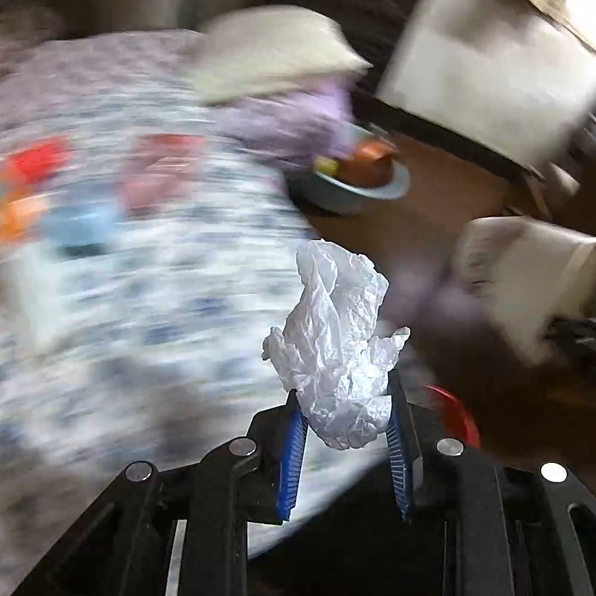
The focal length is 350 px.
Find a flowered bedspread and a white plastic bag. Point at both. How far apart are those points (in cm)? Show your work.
Flowered bedspread: at (145, 402), depth ≈ 16.2 cm
White plastic bag: at (325, 355), depth ≈ 11.5 cm
Gap across the image ≈ 11.2 cm
Depth gap = 16.2 - 11.5 = 4.7 cm
Distance = √(gap across the image² + depth gap²) = √(11.2² + 4.7²) = 12.1 cm
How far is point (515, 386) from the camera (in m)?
0.913
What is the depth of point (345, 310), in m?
0.123
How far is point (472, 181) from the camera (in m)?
1.516
